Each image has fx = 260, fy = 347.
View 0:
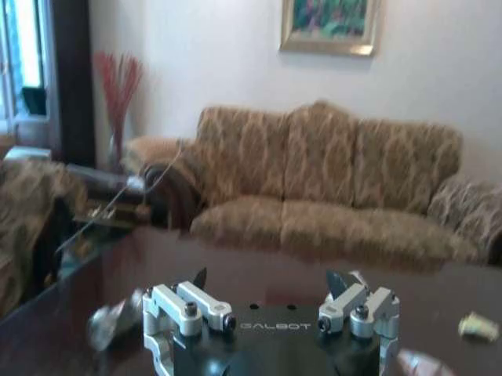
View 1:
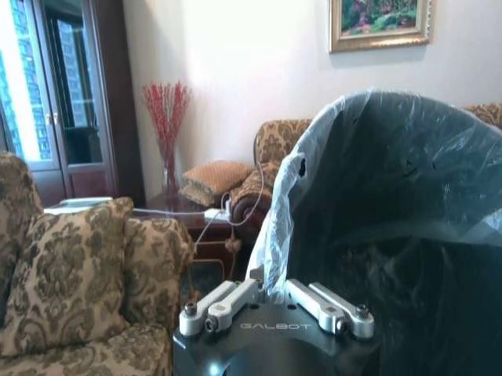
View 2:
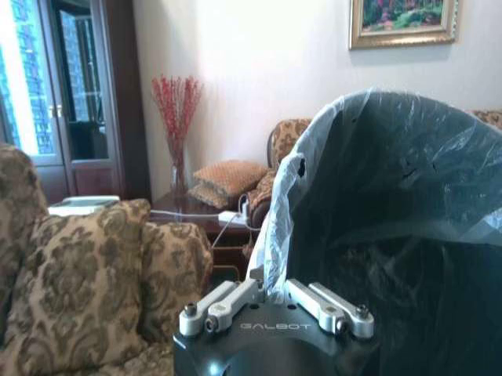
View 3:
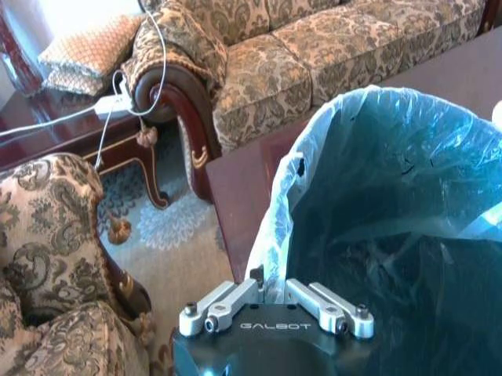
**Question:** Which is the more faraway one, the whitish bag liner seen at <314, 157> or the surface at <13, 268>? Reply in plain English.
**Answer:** Between the whitish bag liner seen at <314, 157> and the surface at <13, 268>, the object deeper in the scene is the surface at <13, 268>.

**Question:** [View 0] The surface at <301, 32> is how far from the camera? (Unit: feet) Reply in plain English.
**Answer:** Along the camera's viewing axis, the surface at <301, 32> is 7.1 feet out.

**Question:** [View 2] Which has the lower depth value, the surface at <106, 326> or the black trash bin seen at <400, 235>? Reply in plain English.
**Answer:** Between the surface at <106, 326> and the black trash bin seen at <400, 235>, the one more in the foreground is the black trash bin seen at <400, 235>.

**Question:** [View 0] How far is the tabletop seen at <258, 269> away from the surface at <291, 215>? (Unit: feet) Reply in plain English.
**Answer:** Straight-line distance, the tabletop seen at <258, 269> to the surface at <291, 215>: 2.6 feet.

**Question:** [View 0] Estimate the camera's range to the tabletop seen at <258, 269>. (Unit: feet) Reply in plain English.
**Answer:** Seen from the camera, the tabletop seen at <258, 269> lies at a depth of 2.7 feet.

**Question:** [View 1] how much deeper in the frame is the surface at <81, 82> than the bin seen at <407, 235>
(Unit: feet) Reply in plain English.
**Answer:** The surface at <81, 82> is farther from the camera than the bin seen at <407, 235> by 5.6 feet.

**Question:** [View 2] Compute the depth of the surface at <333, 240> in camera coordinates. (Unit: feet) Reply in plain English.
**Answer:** From the look of it, the surface at <333, 240> is 0.9 feet from the camera.

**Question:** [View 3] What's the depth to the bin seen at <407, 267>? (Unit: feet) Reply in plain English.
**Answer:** The depth at the bin seen at <407, 267> is 0.9 feet.

